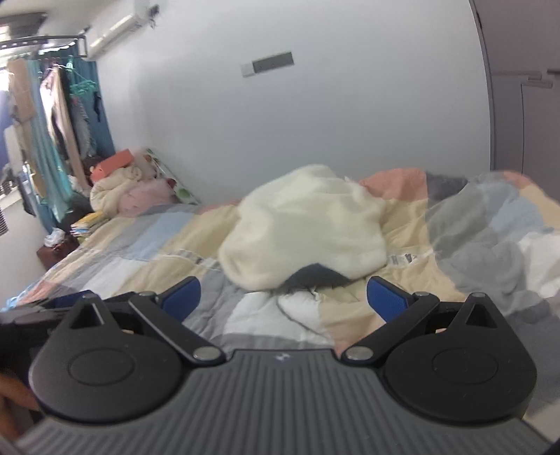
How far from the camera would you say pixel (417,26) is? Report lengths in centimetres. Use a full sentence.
Pixel (417,26) is at a depth of 114.8 centimetres.
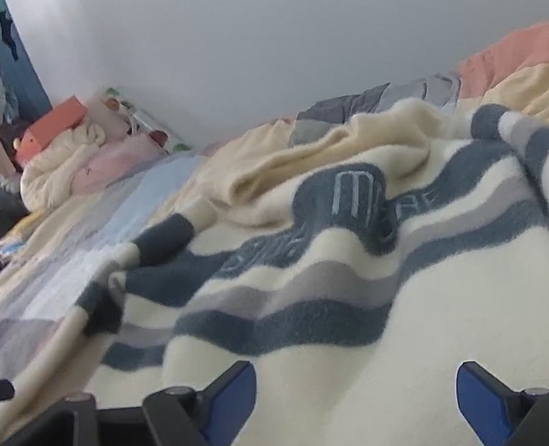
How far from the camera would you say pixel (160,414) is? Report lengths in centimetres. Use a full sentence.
Pixel (160,414) is at a depth of 8.6 centimetres.
